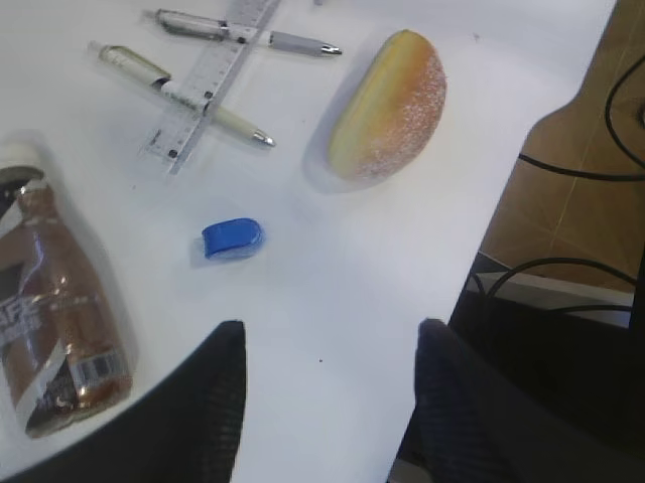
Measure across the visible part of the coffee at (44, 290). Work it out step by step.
True size ~ 13.9 cm
Edges: (13, 184), (82, 419)
Size in the image = sqrt((82 - 13)**2 + (419 - 184)**2) = 245 px
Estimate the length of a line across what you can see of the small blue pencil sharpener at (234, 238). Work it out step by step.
True size ~ 3.8 cm
Edges: (204, 243), (264, 235)
Size in the image = sqrt((264 - 204)**2 + (243 - 235)**2) = 61 px
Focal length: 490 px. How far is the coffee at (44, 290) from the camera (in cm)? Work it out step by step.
Depth = focal length * true size / size in the image = 490 * 13.9 / 245 = 27.8 cm
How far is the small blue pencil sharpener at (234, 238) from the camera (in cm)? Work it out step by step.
Depth = focal length * true size / size in the image = 490 * 3.8 / 61 = 30.5 cm
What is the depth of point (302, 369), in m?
0.330
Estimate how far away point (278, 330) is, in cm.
33.3
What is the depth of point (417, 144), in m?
0.328
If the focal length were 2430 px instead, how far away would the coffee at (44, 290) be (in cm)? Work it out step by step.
Depth = focal length * true size / size in the image = 2430 * 13.9 / 245 = 137.9 cm
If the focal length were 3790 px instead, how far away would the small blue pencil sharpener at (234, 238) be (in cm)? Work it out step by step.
Depth = focal length * true size / size in the image = 3790 * 3.8 / 61 = 236.1 cm
